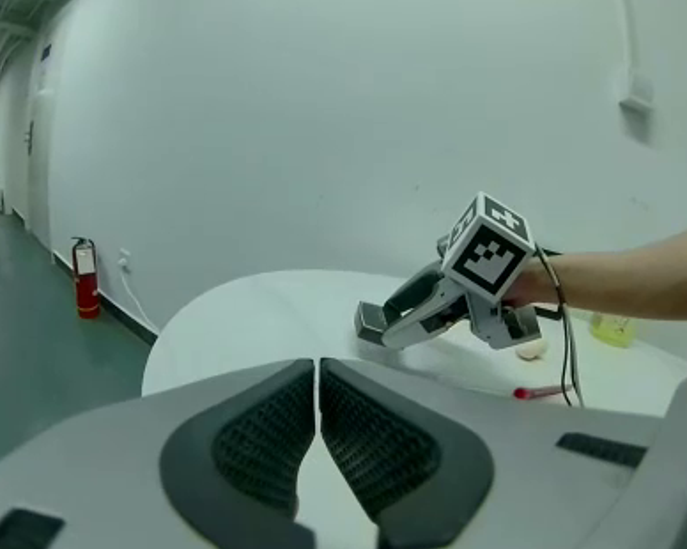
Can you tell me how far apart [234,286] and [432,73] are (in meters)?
0.674

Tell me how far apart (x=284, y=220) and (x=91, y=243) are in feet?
4.149

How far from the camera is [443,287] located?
287 millimetres

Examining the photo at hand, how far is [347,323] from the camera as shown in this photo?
0.437 metres

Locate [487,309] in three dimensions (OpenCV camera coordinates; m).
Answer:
(0.148, 0.039, 0.267)

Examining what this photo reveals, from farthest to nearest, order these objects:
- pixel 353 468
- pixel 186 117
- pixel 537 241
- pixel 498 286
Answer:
pixel 186 117, pixel 537 241, pixel 498 286, pixel 353 468

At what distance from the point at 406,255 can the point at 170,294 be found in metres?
0.974

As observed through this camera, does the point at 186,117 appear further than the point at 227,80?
Yes

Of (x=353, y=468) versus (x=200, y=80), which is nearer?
(x=353, y=468)

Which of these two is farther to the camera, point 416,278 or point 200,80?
point 200,80

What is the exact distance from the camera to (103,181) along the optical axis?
1.015 meters

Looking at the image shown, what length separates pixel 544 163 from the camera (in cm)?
54.0

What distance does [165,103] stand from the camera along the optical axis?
2.563ft

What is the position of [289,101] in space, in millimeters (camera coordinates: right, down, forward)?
(-149, -494, 658)

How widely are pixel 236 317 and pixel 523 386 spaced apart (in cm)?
42.7

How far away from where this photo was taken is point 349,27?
54.7 cm

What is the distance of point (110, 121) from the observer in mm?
902

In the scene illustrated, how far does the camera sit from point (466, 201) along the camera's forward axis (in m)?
0.621

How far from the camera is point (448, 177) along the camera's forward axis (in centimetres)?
61.5

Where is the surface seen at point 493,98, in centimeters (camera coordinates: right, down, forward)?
(37.6, -40.7, 52.5)

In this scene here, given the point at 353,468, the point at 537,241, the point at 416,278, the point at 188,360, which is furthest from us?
the point at 537,241

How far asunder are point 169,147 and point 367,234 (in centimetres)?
83.2

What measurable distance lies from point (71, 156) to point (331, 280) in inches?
74.44
